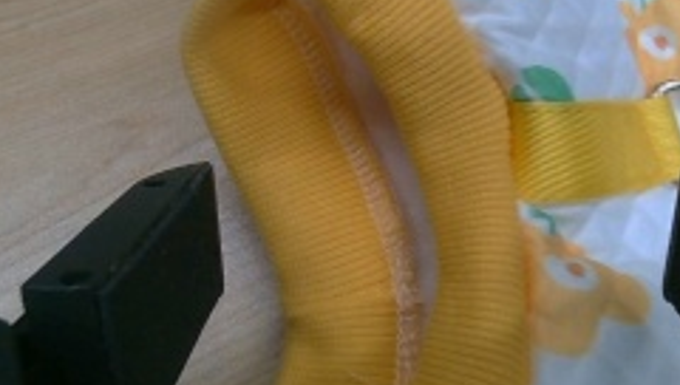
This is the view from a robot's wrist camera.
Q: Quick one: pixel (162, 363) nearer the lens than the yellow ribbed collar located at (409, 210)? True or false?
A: true
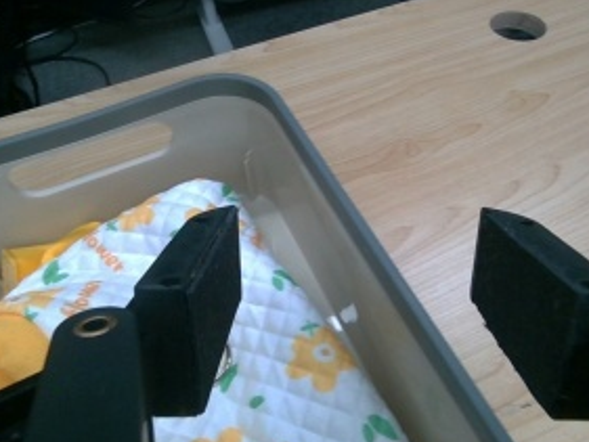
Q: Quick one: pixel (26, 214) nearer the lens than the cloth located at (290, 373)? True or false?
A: false
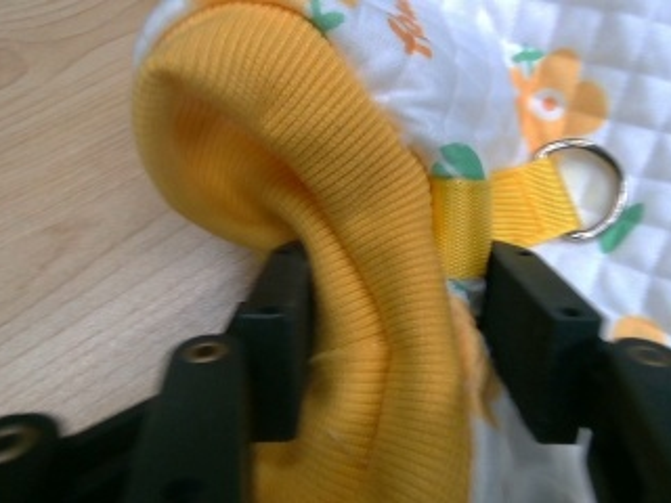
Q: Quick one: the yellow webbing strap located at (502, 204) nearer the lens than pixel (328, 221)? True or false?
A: false
